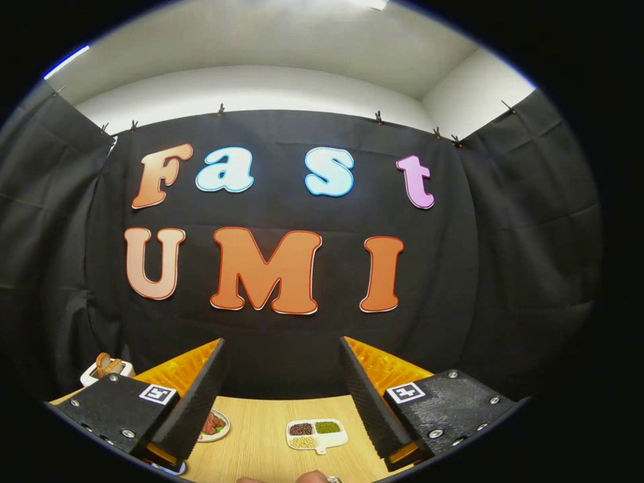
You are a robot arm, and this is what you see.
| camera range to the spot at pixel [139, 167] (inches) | 25.2 |
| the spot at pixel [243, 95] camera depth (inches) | 29.8 |
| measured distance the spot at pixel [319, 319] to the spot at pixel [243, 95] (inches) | 44.0 |
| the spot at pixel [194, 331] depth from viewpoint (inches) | 23.1 |
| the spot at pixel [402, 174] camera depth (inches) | 30.0 |
